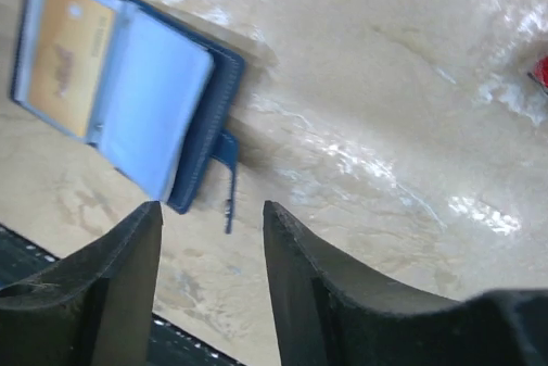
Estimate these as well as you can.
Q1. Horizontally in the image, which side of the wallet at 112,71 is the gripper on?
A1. Right

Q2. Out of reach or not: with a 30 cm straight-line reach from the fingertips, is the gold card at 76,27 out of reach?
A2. No

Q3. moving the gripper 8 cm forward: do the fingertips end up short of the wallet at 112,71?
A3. Yes

